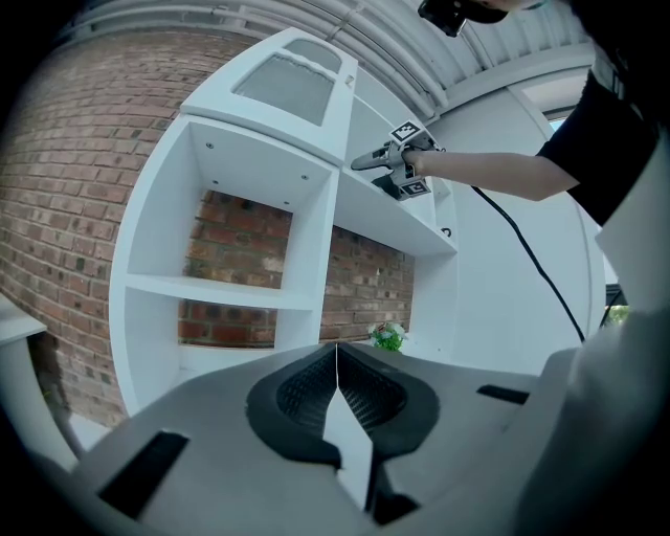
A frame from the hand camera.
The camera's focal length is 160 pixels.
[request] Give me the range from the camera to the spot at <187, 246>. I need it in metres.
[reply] 0.351 metres
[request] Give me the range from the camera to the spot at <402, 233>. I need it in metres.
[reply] 0.542 metres
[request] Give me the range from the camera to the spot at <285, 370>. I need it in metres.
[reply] 0.069 metres
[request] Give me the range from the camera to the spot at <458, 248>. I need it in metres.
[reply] 0.630 metres
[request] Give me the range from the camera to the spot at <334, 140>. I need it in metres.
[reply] 0.249 metres
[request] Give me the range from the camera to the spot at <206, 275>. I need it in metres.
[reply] 0.381 metres
